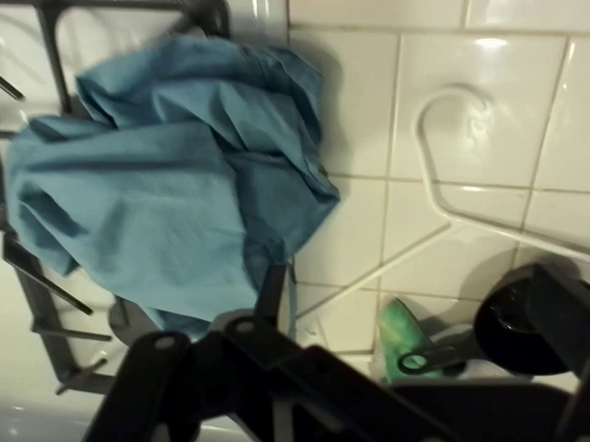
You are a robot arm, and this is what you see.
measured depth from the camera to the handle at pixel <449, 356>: 15.3 inches.
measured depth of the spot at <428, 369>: 15.6 inches.
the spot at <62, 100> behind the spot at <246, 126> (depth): 2.1 inches.
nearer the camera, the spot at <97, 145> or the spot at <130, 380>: The spot at <130, 380>.
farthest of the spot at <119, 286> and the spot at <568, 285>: The spot at <119, 286>.
